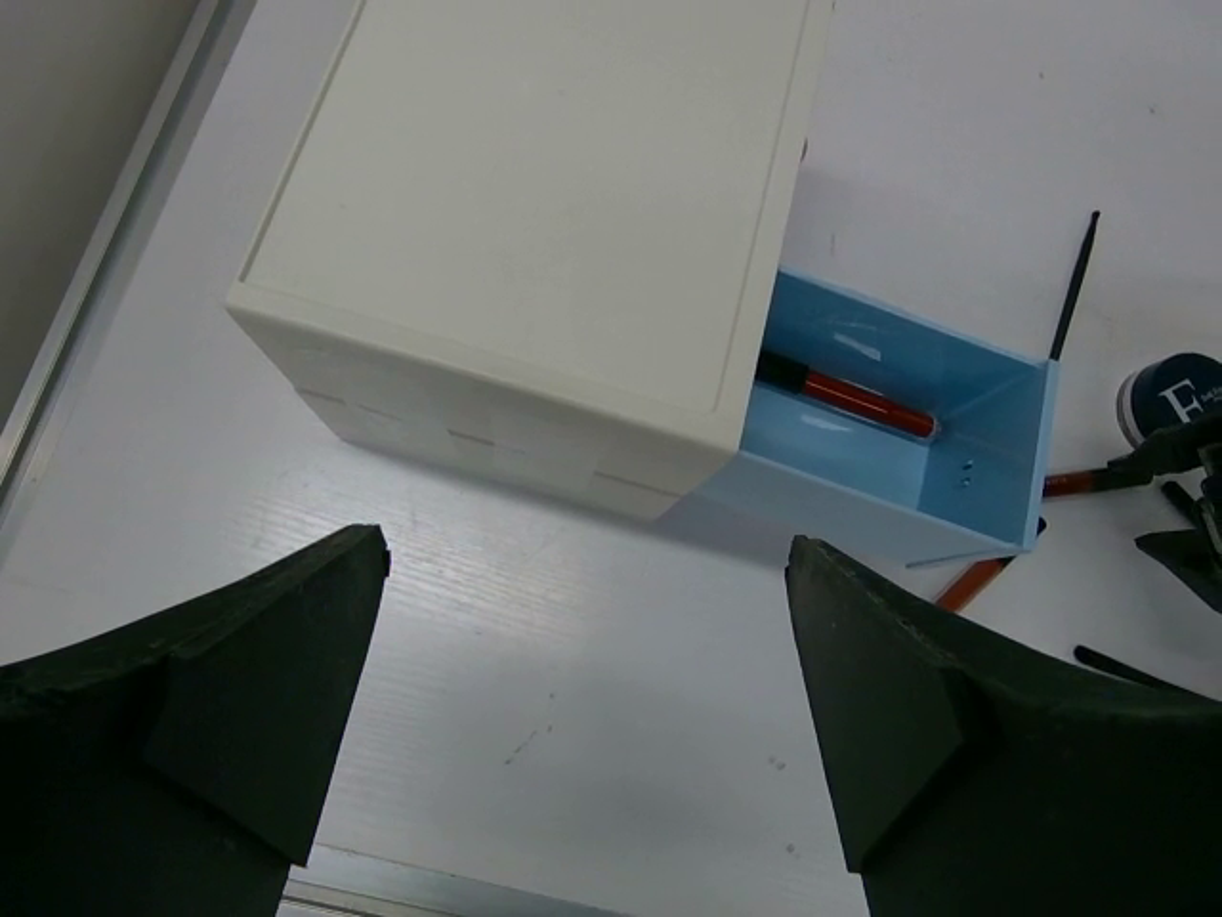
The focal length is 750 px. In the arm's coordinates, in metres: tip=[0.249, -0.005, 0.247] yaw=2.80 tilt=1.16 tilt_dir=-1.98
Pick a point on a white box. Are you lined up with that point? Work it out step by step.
White box: at (510, 268)
Where the gripper would land if it went straight down: (532, 623)
Error right in the picture ≈ -0.018 m
Error up in the picture ≈ 0.103 m
Picture right, in the arm's axes = (cos(yaw), sin(yaw)) = (cos(2.80), sin(2.80)) = (-0.942, 0.335)
Picture up, in the arm's axes = (-sin(yaw), cos(yaw)) = (-0.335, -0.942)
Move = error right × picture right + error up × picture up = -0.018 × (-0.942, 0.335) + 0.103 × (-0.335, -0.942) = (-0.018, -0.103) m
New position = tip + move = (0.249, -0.005) + (-0.018, -0.103) = (0.231, -0.108) m
Length of the move = √((-0.018)² + (-0.103)²) = 0.105 m
Lined up (within 0.02 m)? 0.105 ≥ 0.02, so no
